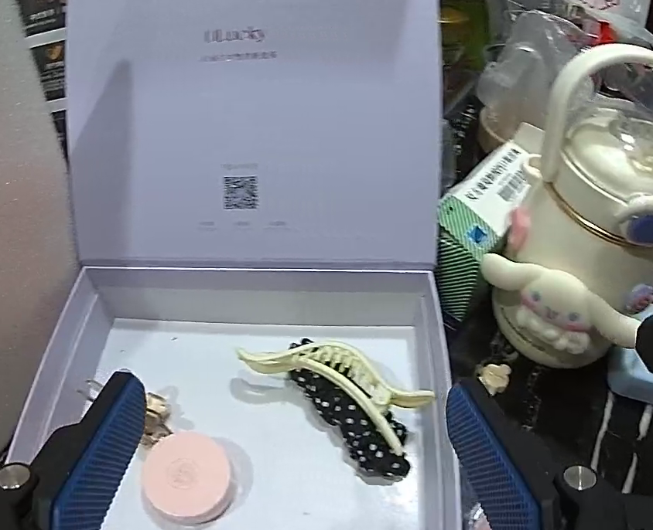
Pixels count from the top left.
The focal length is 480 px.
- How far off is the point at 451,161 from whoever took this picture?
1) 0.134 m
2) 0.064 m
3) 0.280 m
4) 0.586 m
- 3
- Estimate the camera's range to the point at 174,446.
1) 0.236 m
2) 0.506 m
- 1
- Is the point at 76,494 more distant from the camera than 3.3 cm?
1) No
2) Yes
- 2
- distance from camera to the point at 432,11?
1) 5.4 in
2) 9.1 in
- 2
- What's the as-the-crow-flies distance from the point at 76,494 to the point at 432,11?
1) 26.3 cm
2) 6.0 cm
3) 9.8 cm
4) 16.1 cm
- 1
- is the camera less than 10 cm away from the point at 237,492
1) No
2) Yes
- 1
